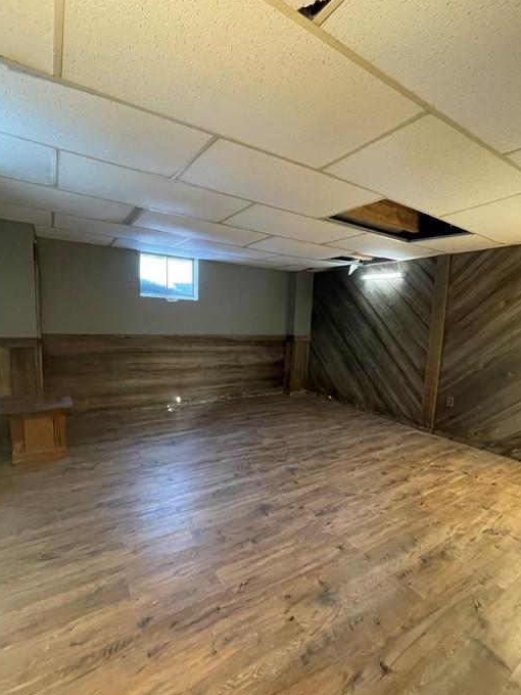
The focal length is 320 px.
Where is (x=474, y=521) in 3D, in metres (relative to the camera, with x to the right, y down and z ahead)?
(1.58, 1.30, 2.34)

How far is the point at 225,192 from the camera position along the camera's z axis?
2249 millimetres

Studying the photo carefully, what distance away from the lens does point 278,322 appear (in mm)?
5891

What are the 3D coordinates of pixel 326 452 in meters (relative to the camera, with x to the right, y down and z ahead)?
(0.71, 1.15, 3.41)

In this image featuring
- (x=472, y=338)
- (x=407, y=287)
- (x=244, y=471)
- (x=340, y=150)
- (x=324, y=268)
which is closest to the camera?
(x=340, y=150)

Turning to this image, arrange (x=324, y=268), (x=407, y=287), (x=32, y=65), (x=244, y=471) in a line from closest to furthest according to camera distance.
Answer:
(x=32, y=65)
(x=244, y=471)
(x=407, y=287)
(x=324, y=268)

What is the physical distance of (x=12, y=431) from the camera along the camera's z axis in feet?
9.00

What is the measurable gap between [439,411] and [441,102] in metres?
3.73

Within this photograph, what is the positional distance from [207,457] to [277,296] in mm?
3475

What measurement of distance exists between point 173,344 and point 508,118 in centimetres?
433

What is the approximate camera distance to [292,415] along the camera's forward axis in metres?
4.65

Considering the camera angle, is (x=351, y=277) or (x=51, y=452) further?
(x=351, y=277)

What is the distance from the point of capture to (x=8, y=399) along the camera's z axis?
3.09m

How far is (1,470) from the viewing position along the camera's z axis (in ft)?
8.57

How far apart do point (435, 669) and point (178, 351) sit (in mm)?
4366

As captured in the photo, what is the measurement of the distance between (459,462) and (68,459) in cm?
395

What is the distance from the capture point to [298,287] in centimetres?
583

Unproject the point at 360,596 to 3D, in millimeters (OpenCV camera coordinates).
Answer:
(524, 1321, 1628)

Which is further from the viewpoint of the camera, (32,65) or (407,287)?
(407,287)

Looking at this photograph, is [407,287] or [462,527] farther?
[407,287]

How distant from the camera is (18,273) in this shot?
3232 mm

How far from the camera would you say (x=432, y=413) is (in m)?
4.19

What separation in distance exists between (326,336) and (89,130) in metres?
4.75
